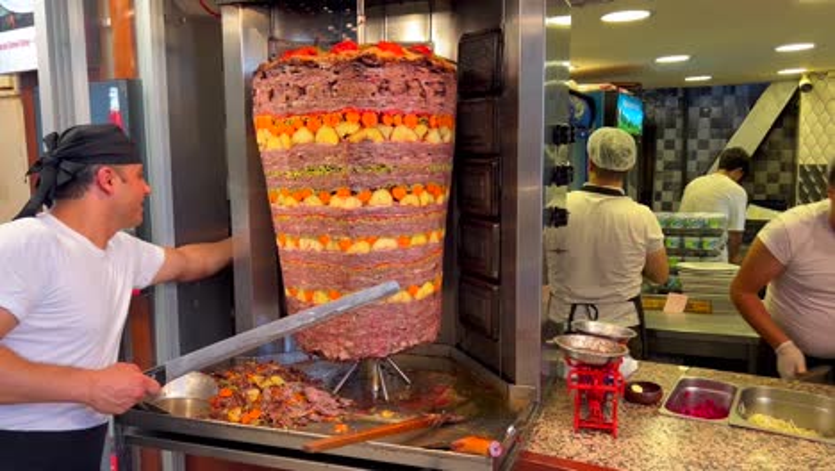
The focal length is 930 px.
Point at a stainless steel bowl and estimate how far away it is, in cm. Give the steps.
Pixel: (591, 348)
Endpoints: (553, 341), (628, 352)
Size in pixels = sqrt((628 - 553)^2 + (352 - 341)^2) = 76 px
Real size: about 21.6 cm
Depth = focal length * real size / size in pixels = 930 * 21.6 / 76 = 264.3 cm
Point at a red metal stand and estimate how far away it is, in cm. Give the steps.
Pixel: (596, 395)
Endpoints: (589, 364), (600, 429)
Size in pixels = sqrt((600 - 589)^2 + (429 - 364)^2) = 66 px
Real size: about 18.3 cm
Depth = focal length * real size / size in pixels = 930 * 18.3 / 66 = 257.9 cm
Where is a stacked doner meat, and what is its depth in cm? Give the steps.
Pixel: (357, 188)
Endpoints: (350, 41), (372, 355)
Size in pixels = sqrt((372 - 350)^2 + (355 - 41)^2) = 315 px
Real size: about 91.1 cm
Depth = focal length * real size / size in pixels = 930 * 91.1 / 315 = 269.0 cm
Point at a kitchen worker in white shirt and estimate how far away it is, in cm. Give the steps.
Pixel: (603, 243)
Endpoints: (598, 320), (612, 129)
Size in pixels = sqrt((612 - 598)^2 + (320 - 129)^2) = 192 px
Real size: about 89.2 cm
Depth = focal length * real size / size in pixels = 930 * 89.2 / 192 = 432.1 cm
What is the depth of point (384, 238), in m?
2.679
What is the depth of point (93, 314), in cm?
263.7
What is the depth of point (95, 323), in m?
2.647
